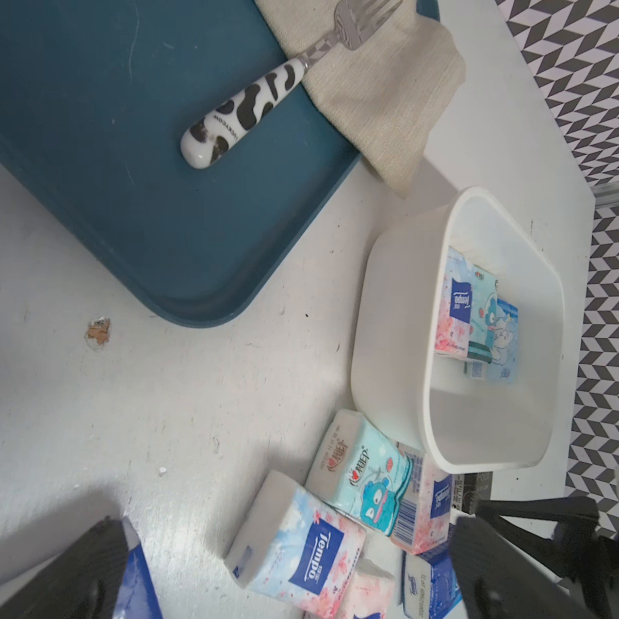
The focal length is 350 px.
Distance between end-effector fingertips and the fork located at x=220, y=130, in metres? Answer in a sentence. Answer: The gap between the jaw tips and the fork located at x=220, y=130 is about 0.149 metres.
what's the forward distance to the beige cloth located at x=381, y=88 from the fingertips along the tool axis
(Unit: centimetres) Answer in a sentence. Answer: Projected onto the approach axis, the distance from the fingertips to the beige cloth located at x=381, y=88 comes to 19.6 centimetres.
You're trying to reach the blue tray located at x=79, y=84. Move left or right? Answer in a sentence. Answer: The blue tray located at x=79, y=84 is positioned to the gripper's left.
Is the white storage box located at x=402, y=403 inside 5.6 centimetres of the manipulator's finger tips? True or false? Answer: False.
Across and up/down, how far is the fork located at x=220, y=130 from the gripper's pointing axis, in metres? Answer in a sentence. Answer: It's 0.020 metres to the left and 0.091 metres up in the gripper's frame.
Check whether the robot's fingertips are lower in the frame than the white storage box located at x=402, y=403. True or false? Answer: True.
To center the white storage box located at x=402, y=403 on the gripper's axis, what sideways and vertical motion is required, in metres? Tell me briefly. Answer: Go 0.081 metres to the right and 0.042 metres down.
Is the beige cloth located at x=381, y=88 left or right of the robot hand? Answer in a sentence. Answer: Relative to my fingers, the beige cloth located at x=381, y=88 is on my right.
